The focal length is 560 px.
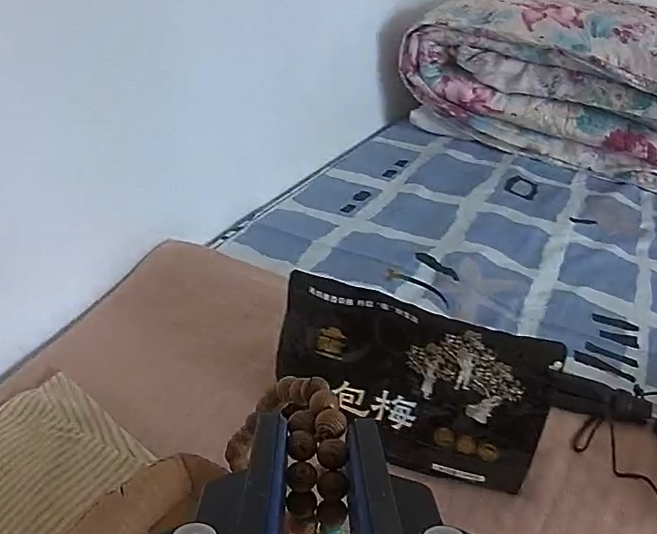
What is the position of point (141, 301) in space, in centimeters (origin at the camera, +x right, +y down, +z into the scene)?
(-22.7, 4.1, 65.2)

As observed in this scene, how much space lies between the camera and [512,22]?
0.946 meters

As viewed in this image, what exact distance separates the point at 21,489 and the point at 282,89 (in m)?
0.690

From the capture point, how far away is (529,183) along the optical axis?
0.967 metres

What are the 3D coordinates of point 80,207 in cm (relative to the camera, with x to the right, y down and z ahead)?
(-28.6, -7.1, 60.0)

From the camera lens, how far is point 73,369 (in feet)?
1.829

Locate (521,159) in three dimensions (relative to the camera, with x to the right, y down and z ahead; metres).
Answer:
(0.385, -0.215, 1.055)

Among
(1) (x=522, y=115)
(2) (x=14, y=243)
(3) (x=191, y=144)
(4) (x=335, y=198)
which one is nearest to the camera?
(2) (x=14, y=243)

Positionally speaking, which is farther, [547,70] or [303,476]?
[547,70]

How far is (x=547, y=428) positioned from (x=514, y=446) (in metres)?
0.112

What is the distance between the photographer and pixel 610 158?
987mm

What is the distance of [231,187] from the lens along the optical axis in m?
0.835

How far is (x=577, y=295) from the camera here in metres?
0.698

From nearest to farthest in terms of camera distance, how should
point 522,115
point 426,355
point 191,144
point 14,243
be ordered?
point 426,355 < point 14,243 < point 191,144 < point 522,115

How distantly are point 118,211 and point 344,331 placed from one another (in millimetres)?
356

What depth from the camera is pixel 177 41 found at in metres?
0.645

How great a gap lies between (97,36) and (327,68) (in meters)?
0.496

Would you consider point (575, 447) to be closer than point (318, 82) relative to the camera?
Yes

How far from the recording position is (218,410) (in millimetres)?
520

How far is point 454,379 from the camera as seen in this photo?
1.405 ft

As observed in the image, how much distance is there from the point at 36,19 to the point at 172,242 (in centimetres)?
35.3

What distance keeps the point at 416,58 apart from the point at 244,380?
2.578 feet

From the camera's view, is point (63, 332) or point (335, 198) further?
point (335, 198)
